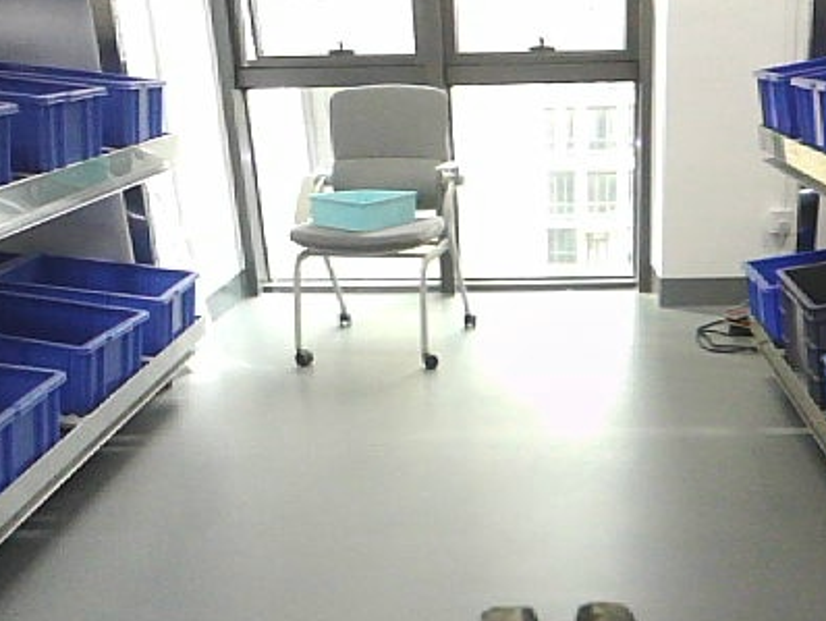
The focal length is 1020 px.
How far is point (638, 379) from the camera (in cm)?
325.0
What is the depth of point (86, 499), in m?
2.50
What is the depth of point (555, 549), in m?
2.21
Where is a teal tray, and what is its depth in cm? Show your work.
Pixel: (366, 208)
Opposite edges: (310, 210), (416, 210)
Span in pixels = 416 - 310 = 106 px
Real span ≈ 35.8 cm
Distance = focal length × real span / span in pixels = 1020 × 35.8 / 106 = 344.5 cm
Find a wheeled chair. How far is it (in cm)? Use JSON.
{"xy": [374, 136], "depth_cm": 371.2}
